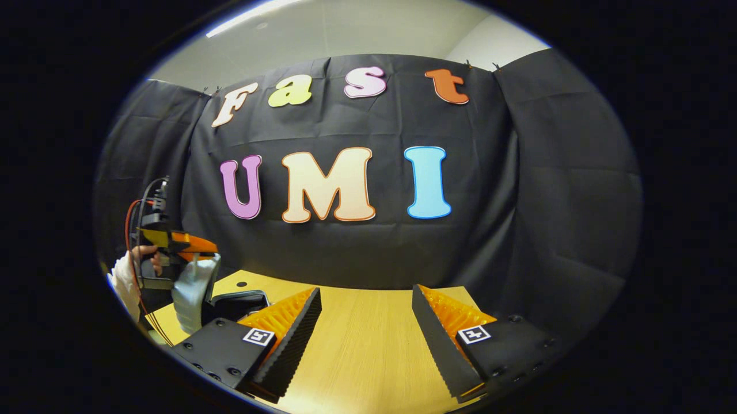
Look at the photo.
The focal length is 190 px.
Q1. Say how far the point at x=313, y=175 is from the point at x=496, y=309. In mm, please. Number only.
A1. 1200

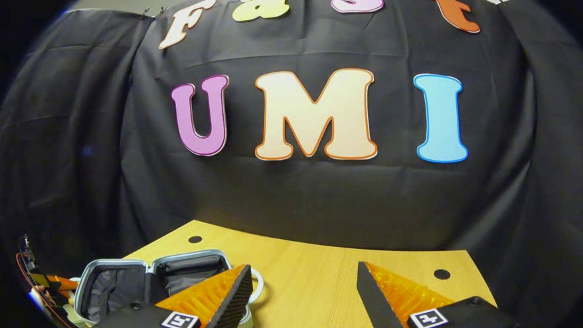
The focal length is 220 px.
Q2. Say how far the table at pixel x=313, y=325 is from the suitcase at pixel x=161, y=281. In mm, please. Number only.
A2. 426

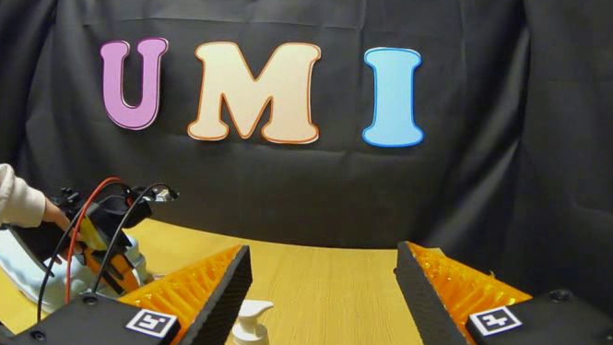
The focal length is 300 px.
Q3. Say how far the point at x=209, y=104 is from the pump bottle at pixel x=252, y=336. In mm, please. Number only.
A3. 701

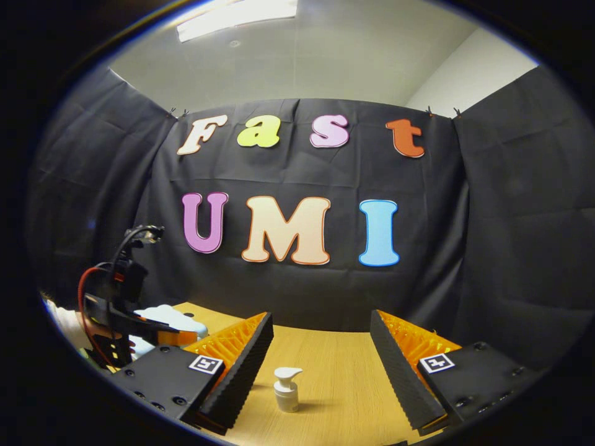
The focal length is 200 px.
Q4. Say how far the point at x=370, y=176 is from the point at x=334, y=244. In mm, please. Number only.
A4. 393

